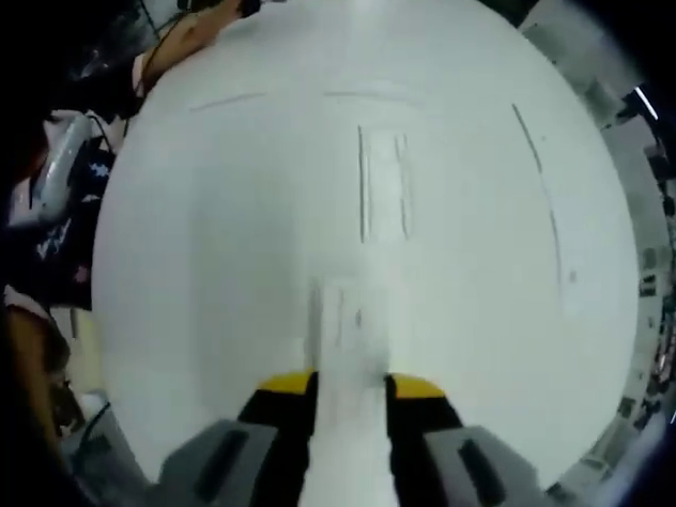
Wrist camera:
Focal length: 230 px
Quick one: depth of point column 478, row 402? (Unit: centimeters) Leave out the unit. 13.6
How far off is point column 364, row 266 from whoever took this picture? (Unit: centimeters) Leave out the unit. 15.3
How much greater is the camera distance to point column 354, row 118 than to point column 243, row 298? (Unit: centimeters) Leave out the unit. 2.6
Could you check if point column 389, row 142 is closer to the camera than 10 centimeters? No.
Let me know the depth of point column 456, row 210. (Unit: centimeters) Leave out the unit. 16.2
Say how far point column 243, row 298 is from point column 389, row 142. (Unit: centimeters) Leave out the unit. 16.8
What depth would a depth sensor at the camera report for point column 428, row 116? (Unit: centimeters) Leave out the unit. 17.7
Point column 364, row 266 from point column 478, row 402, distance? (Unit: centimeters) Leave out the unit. 16.2
